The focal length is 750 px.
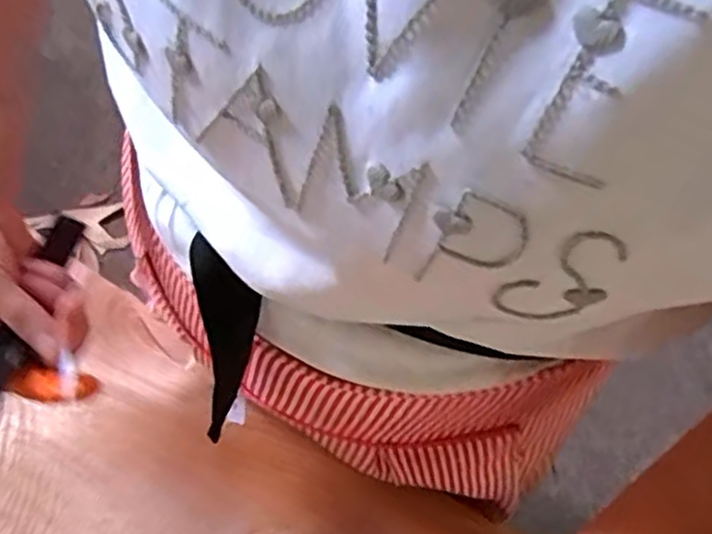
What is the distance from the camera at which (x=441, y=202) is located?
8.51 inches

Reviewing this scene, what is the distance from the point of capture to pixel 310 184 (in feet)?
0.778

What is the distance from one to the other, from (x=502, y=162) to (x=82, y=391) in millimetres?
248

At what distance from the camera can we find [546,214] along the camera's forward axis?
20.9 cm

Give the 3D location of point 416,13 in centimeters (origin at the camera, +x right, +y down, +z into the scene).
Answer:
(1.3, -5.9, 19.5)

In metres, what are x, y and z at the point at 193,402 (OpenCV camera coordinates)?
(-0.119, 0.099, 0.526)

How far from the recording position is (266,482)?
1.699 feet

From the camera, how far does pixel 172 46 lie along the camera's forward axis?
235 mm

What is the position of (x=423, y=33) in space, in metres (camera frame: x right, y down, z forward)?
(0.015, -0.055, 0.197)

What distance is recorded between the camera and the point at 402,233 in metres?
0.230

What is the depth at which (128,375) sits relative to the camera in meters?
0.537

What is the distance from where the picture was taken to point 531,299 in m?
0.235

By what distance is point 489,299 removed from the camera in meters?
0.239
